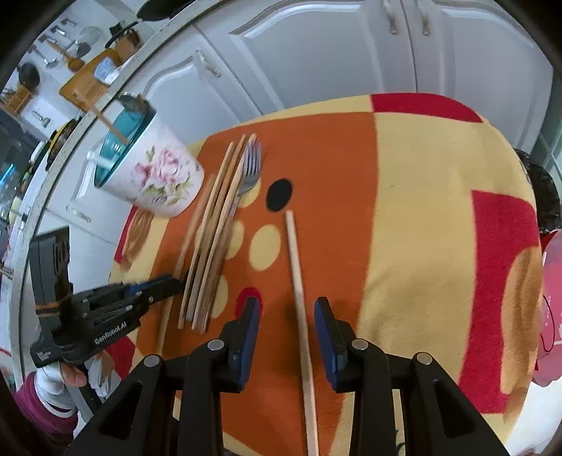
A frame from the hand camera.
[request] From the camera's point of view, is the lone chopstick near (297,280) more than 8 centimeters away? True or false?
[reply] True
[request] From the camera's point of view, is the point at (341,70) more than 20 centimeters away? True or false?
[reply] True
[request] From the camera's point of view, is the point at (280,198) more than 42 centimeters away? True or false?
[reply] False
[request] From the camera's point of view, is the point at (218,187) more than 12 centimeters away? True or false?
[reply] True
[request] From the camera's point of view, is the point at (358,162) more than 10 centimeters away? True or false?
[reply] True
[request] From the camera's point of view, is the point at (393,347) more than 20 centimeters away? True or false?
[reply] False
